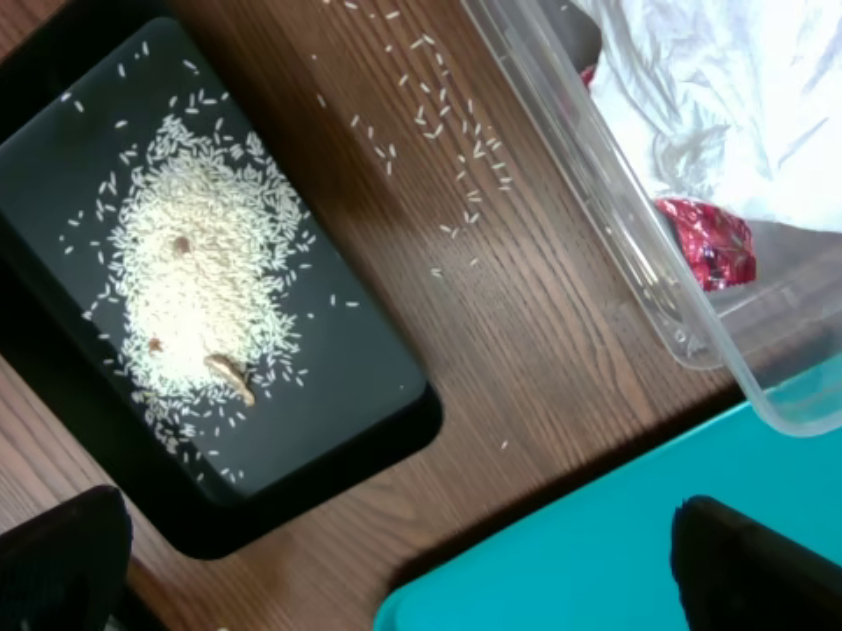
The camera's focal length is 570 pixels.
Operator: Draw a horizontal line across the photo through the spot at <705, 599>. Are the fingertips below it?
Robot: No.
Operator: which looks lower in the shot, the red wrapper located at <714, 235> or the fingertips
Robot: The fingertips are lower in the shot.
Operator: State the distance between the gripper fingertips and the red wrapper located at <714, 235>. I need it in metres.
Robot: 0.254 m from the fingertips.
